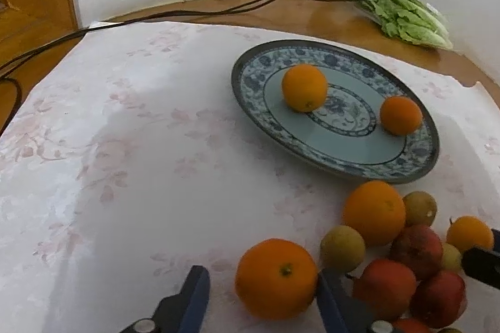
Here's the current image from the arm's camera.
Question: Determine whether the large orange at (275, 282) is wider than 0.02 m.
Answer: Yep.

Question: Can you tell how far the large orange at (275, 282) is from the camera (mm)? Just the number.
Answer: 105

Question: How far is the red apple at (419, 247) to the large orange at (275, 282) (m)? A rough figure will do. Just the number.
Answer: 0.08

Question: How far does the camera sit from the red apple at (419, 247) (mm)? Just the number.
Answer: 122

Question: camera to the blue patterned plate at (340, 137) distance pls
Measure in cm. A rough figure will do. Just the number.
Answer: 19

